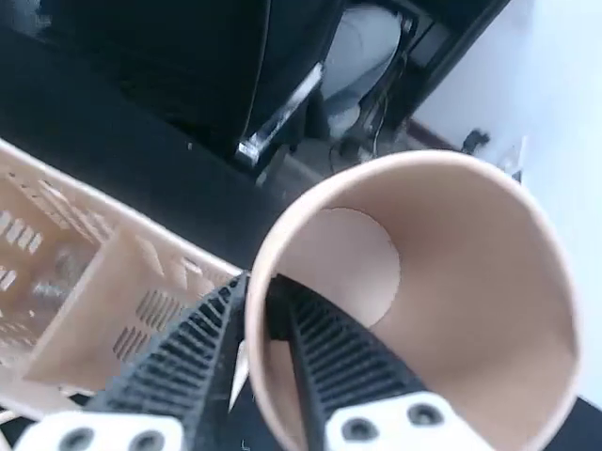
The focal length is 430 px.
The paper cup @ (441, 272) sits 166 mm from the camera.
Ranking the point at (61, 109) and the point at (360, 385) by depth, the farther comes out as the point at (61, 109).
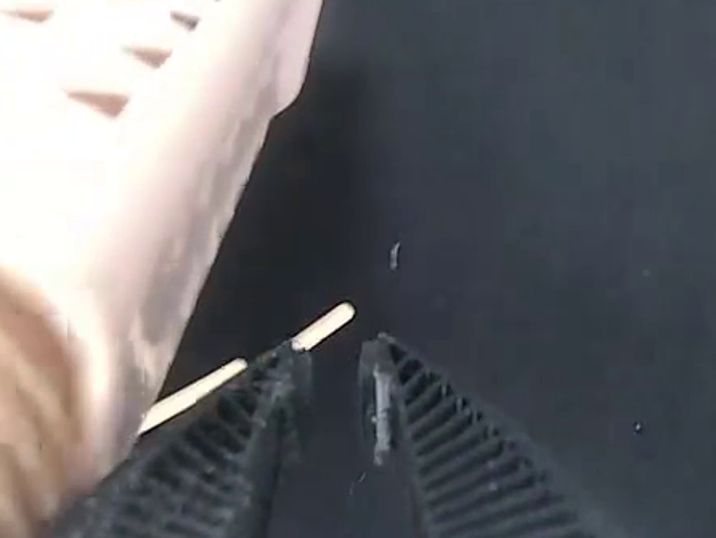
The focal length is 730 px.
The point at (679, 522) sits 233 mm from the camera.
